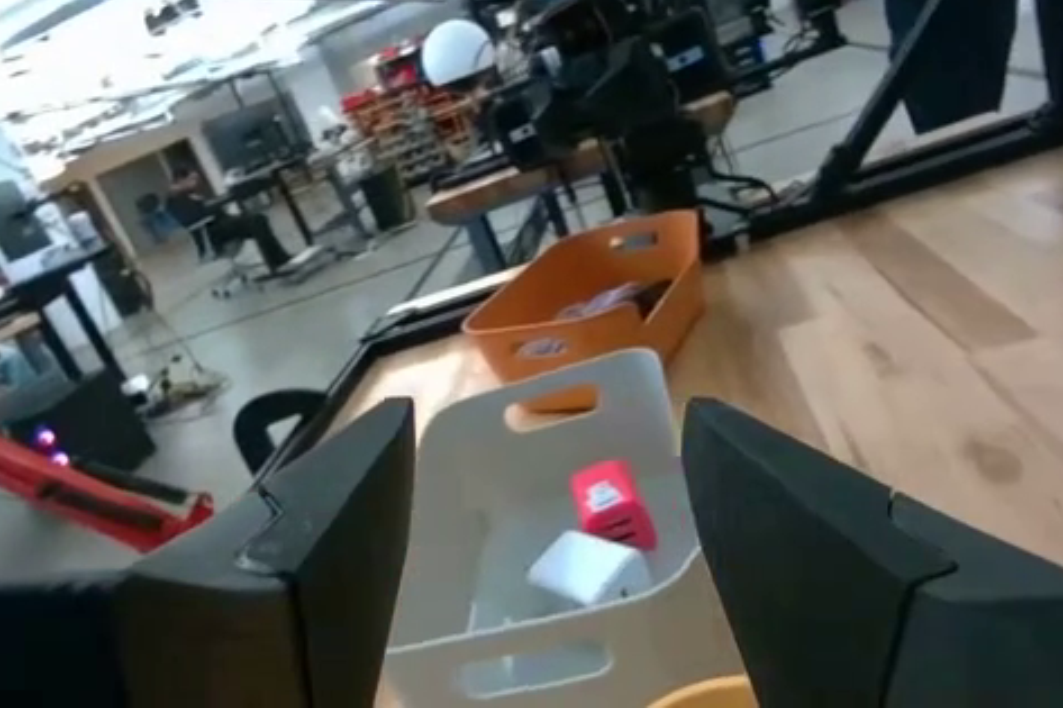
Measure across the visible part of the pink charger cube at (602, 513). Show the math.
Physical size: about 3.3 cm
Edge pixels: (580, 521), (642, 500)
Apparent size = sqrt((642 - 580)^2 + (521 - 500)^2) = 65 px
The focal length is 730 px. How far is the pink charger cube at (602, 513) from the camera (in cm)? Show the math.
Depth = focal length * physical size / apparent size = 730 * 3.3 / 65 = 37.1 cm
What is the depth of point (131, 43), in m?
4.428
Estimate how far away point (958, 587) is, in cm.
5.6
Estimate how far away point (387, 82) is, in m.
4.818
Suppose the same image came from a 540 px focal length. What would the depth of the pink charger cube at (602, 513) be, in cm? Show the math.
Depth = focal length * physical size / apparent size = 540 * 3.3 / 65 = 27.4 cm
